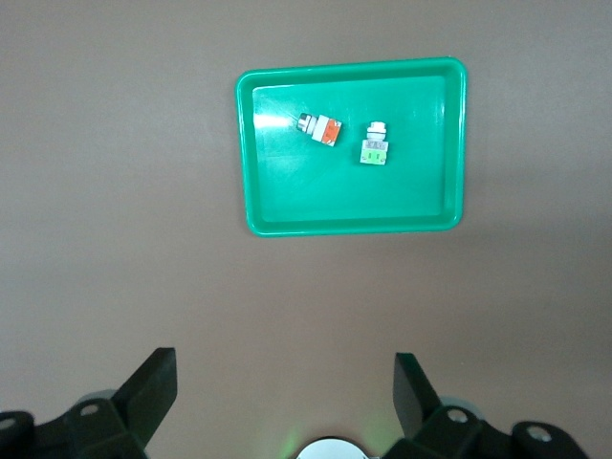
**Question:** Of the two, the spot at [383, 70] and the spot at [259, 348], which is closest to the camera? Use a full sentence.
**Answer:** Depth-wise, of the spot at [383, 70] and the spot at [259, 348], the nearer is the spot at [383, 70].

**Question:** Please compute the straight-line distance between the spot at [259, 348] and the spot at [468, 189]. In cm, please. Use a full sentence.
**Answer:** The spot at [259, 348] and the spot at [468, 189] are 44.8 centimetres apart.

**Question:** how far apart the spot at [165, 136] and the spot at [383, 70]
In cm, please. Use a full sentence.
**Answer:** The distance of the spot at [165, 136] from the spot at [383, 70] is about 35.2 centimetres.

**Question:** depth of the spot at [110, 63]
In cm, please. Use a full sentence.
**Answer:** The camera sees the spot at [110, 63] at a depth of 57.0 centimetres.

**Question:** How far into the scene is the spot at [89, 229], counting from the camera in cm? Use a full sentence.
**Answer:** The spot at [89, 229] has a depth from the camera of 63.4 centimetres.

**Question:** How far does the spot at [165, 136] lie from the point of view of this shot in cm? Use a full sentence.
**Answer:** The spot at [165, 136] appears at a camera distance of 59.1 centimetres.

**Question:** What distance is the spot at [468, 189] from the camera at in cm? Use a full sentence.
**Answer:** The spot at [468, 189] lies at roughly 58.6 centimetres from the camera.

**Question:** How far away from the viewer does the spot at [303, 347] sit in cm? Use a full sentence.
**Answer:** The spot at [303, 347] is at a depth of 66.4 centimetres.

